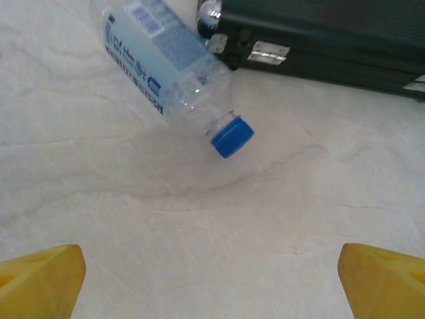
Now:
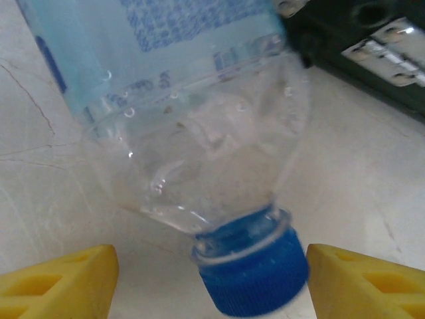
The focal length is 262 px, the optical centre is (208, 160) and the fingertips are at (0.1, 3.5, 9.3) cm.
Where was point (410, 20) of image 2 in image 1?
[260, 40]
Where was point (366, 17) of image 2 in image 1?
[243, 45]
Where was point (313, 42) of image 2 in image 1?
[235, 58]
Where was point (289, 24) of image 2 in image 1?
[222, 55]
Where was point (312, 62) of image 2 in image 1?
[237, 66]
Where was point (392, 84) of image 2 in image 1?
[274, 64]
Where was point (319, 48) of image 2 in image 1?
[239, 60]
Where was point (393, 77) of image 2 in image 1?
[272, 62]
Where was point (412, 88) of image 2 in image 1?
[282, 63]
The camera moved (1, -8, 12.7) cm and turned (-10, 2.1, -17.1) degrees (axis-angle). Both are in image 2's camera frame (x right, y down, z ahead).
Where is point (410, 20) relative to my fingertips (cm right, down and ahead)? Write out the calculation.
Match in image 1: (260, 40)
Lens distortion: small
Corrected for the turn = (260, 40) rotated by (10, -2.1, 17.1) degrees = (298, 3)
Disparity in x = 298 - 410 = -112 px
Pixels from centre = 298 - 208 = 90 px
Depth = (focal length * move right - pixels from centre * move ahead) / disparity = (262 * 1 - 90 * 12.7) / (-112) = (262 - 1143) / (-112) = -881 / (-112) = 7.9 cm
Right of the camera = (x - centre x) * depth / focal length = (410 - 208) * 7.9 / 262 = 6.1 cm
Down from the camera = (y - centre y) * depth / focal length = (20 - 160) * 7.9 / 262 = -4.2 cm
Offset = (right, down, depth) - fingertips = (6.1, -4.2, 7.9) - (0.1, 3.5, 9.3) = (6.0, -7.7, -1.4) cm
Between the fingers? no
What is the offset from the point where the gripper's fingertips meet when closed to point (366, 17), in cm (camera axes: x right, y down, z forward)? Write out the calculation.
Match in image 1: (243, 45)
Lens distortion: small
Corrected for the turn = (243, 45) rotated by (10, -2.1, 17.1) degrees = (278, 3)
Disparity in x = 278 - 366 = -88 px
Pixels from centre = 278 - 208 = 70 px
Depth = (focal length * move right - pixels from centre * move ahead) / disparity = (262 * 1 - 70 * 12.7) / (-88) = (262 - 889) / (-88) = -627 / (-88) = 7.1 cm
Right of the camera = (x - centre x) * depth / focal length = (366 - 208) * 7.1 / 262 = 4.3 cm
Down from the camera = (y - centre y) * depth / focal length = (17 - 160) * 7.1 / 262 = -3.9 cm
Offset = (right, down, depth) - fingertips = (4.3, -3.9, 7.1) - (0.1, 3.5, 9.3) = (4.2, -7.4, -2.2) cm
Between the fingers? no
